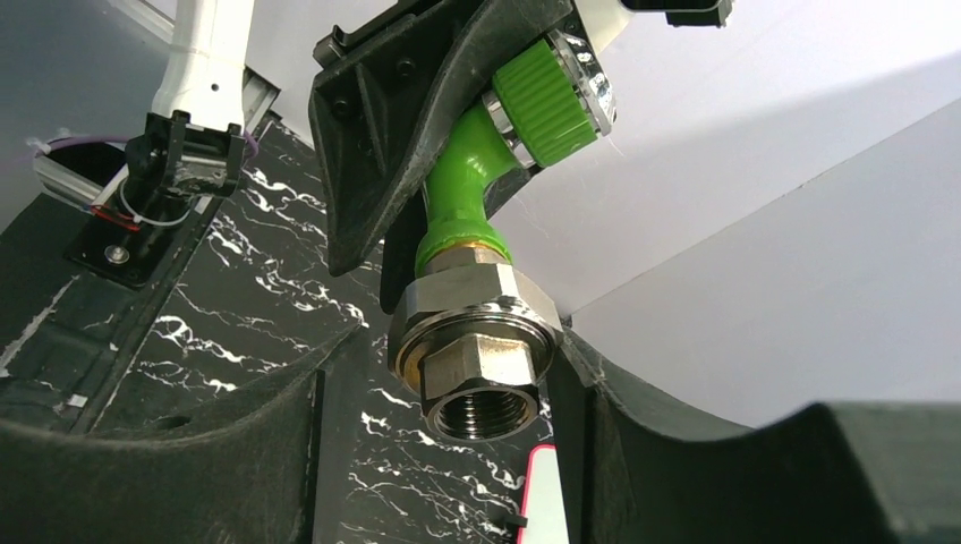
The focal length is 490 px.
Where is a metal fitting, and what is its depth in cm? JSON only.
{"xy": [475, 333], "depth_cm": 10.8}
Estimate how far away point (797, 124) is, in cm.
77.0
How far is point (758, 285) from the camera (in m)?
0.828
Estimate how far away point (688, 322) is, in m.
0.889
